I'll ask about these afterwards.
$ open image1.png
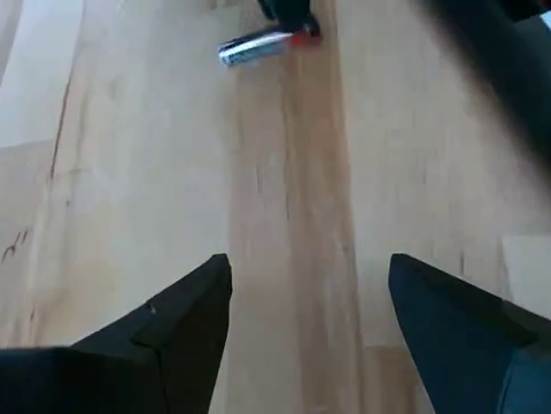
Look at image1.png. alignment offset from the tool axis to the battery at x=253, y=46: 2.3 cm to the left, 6.5 cm up
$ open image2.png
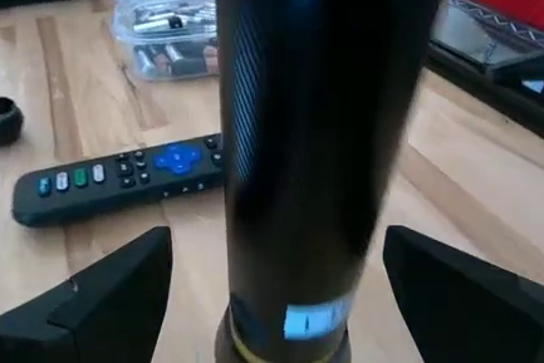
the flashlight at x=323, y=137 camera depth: 7.2 cm
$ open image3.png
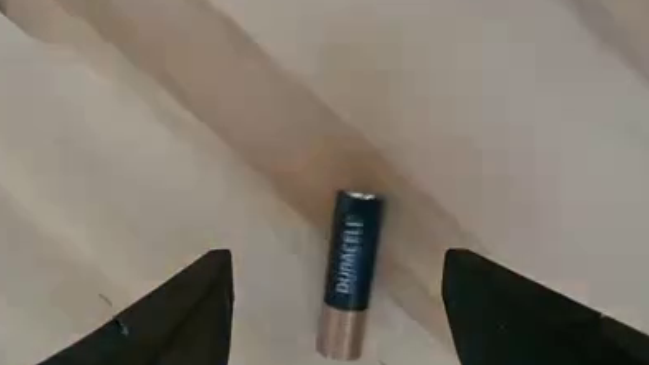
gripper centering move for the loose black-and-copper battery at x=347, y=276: 0.5 cm to the right, 2.5 cm down
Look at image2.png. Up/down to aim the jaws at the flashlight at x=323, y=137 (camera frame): up
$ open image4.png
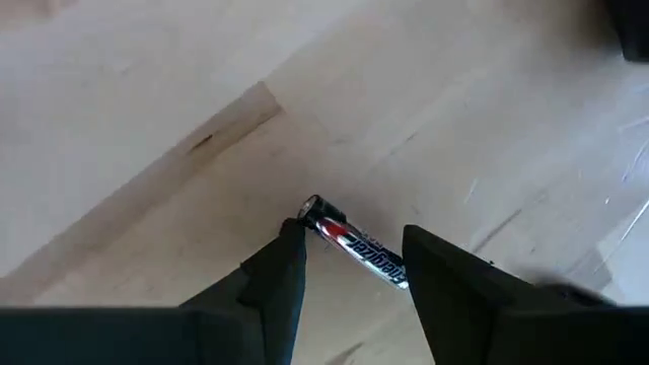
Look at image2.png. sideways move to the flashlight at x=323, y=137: 0.3 cm to the right
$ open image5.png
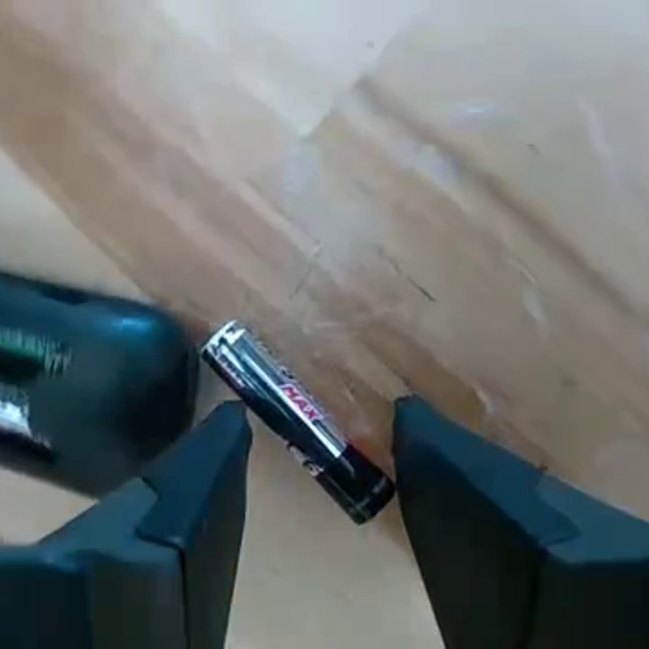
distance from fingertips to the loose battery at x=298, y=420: 1.9 cm
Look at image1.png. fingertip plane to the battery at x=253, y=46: 8.0 cm
